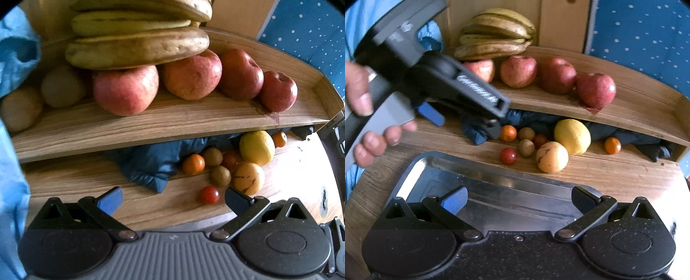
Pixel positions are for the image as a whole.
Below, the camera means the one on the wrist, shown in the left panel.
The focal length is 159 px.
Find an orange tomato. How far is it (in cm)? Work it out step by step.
Pixel: (193, 164)
Opposite edges: (182, 170), (204, 159)
Span in pixels = √((204 - 182)² + (170 - 159)²) = 25 px
Actual span ≈ 3.1 cm
Distance from the camera = focal length × actual span / span in pixels = 159 × 3.1 / 25 = 19.7 cm
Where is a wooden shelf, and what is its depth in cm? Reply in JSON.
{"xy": [172, 120], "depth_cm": 17.1}
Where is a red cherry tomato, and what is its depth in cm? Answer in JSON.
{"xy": [209, 195], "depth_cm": 18.7}
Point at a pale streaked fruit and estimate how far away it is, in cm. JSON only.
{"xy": [249, 178], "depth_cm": 18.7}
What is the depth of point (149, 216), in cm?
18.1
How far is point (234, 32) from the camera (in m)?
0.17
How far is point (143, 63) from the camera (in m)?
0.11
